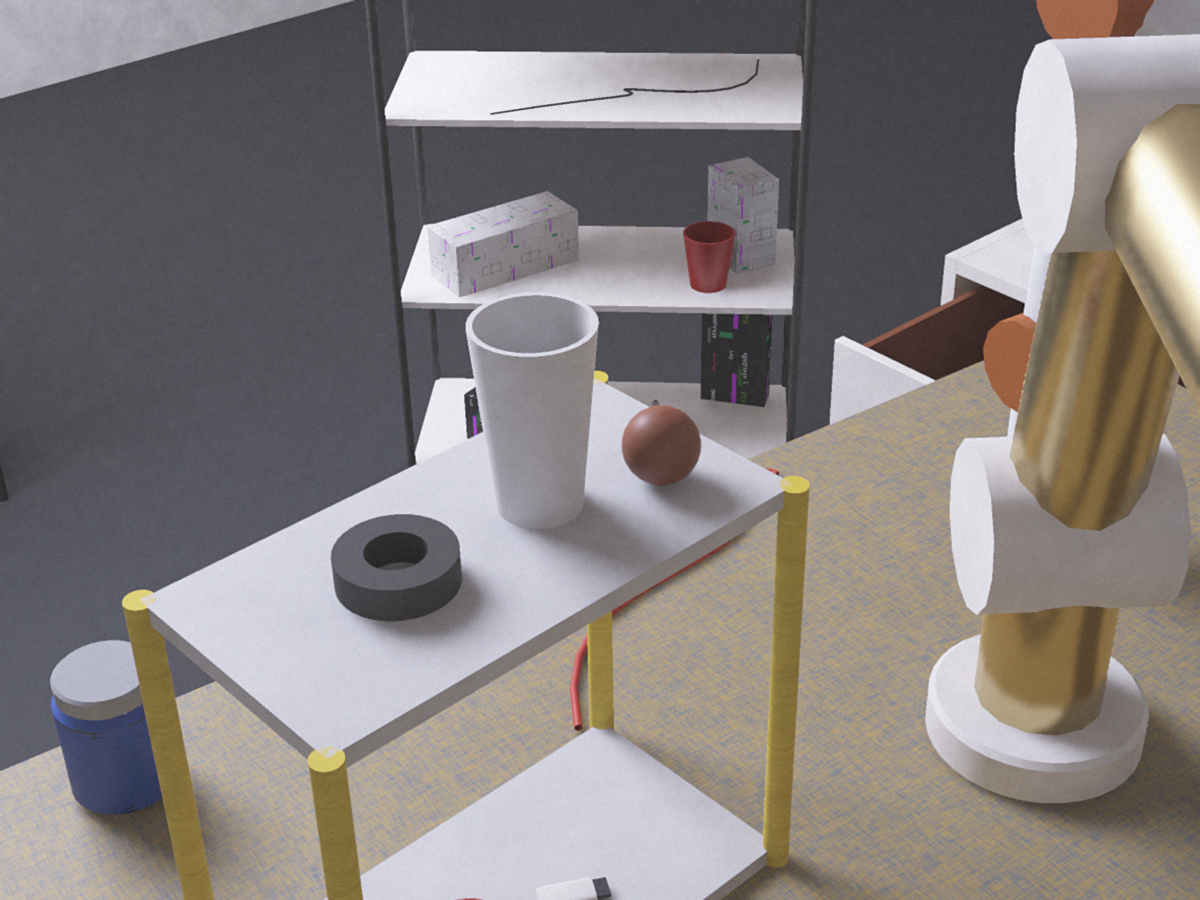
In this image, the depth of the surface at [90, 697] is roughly 1.094 m.
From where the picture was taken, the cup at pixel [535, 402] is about 0.868 m away.
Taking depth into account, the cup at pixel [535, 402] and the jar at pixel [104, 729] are 0.409 m apart.
